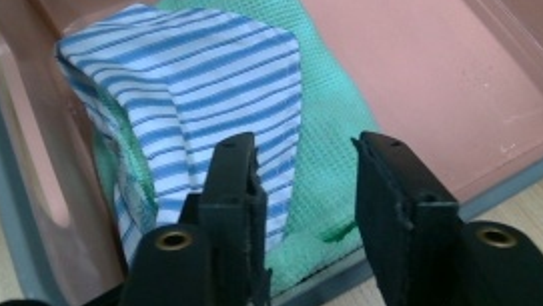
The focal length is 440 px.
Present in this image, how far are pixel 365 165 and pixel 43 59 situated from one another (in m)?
0.18

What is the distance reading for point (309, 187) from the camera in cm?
18.1

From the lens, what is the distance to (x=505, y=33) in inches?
9.82

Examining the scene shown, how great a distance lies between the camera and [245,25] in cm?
20.4

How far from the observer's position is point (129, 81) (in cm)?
18.4

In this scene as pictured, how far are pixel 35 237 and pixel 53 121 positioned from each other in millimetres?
93

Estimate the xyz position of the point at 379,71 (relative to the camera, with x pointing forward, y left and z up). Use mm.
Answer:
(235, -59, 45)

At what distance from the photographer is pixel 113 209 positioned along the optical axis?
0.616 feet

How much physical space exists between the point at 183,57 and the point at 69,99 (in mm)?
66

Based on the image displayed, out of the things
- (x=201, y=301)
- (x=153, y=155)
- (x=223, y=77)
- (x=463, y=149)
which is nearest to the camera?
(x=201, y=301)

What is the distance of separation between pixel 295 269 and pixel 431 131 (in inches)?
4.56

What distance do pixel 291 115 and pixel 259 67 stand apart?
28mm

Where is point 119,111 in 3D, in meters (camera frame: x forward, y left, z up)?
(0.182, 0.064, 0.018)

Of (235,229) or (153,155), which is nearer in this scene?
(235,229)

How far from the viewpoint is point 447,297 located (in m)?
0.08

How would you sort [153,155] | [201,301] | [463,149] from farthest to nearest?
[463,149] → [153,155] → [201,301]

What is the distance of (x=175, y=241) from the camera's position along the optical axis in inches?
2.79

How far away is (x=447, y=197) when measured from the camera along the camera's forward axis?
0.07 meters

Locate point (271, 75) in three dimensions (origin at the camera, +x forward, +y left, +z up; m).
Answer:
(0.199, 0.000, 0.036)

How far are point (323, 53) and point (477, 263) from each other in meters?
0.17

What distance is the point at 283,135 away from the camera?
0.605ft

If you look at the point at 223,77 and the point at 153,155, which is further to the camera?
the point at 223,77
